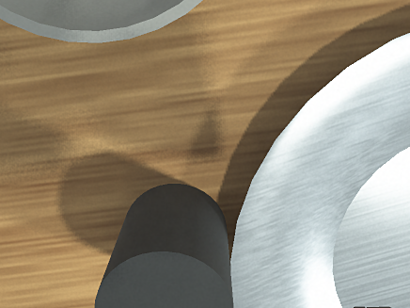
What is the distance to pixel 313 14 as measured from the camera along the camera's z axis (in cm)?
15.0

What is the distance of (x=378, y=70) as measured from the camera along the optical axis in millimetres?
142

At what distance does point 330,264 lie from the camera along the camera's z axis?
0.561ft

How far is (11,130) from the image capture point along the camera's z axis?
0.162 metres

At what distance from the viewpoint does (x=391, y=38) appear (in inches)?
6.00

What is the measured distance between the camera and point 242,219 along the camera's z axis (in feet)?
0.509

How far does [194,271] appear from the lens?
12.3 cm

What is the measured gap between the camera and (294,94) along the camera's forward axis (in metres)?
0.158

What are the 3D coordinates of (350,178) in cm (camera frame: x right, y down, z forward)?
(4.8, 0.8, 15.8)

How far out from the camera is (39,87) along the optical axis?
157 millimetres
